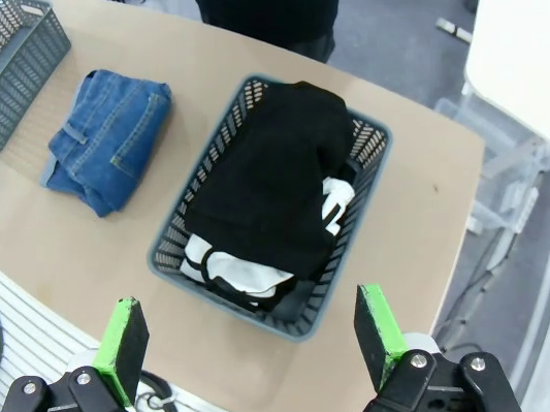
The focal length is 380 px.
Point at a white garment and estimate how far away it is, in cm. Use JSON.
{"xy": [257, 279], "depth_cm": 43.9}
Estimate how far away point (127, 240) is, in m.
0.572
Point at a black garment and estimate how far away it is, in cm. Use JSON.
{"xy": [257, 207], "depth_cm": 40.3}
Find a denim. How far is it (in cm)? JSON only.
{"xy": [100, 149], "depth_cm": 53.5}
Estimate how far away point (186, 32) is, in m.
0.670
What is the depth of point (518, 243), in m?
1.445
